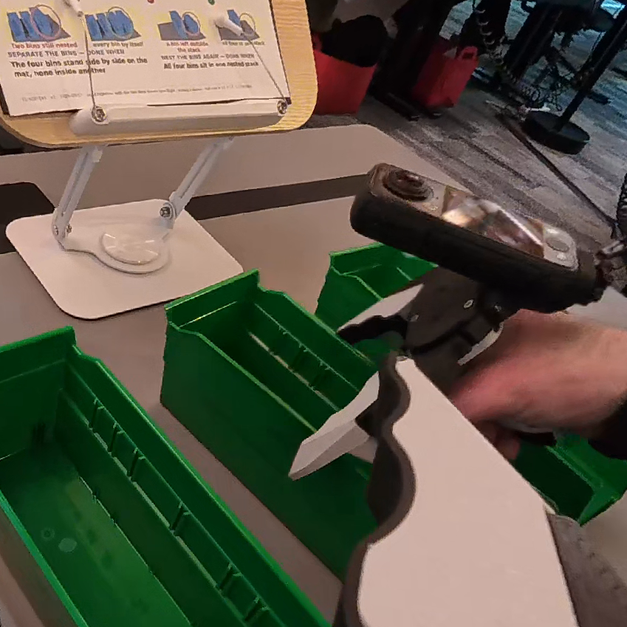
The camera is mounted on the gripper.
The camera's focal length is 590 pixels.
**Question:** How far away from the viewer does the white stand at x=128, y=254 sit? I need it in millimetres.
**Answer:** 615 millimetres

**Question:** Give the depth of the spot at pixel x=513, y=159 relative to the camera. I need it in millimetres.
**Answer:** 3689 millimetres

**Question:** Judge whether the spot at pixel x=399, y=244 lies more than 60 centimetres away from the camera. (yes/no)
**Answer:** No

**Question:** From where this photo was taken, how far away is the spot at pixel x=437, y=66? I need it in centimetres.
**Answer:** 378.2 centimetres

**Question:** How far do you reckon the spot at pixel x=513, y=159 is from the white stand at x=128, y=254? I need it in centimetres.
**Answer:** 335.9 centimetres

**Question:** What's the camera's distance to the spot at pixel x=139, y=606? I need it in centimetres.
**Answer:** 34.4 centimetres

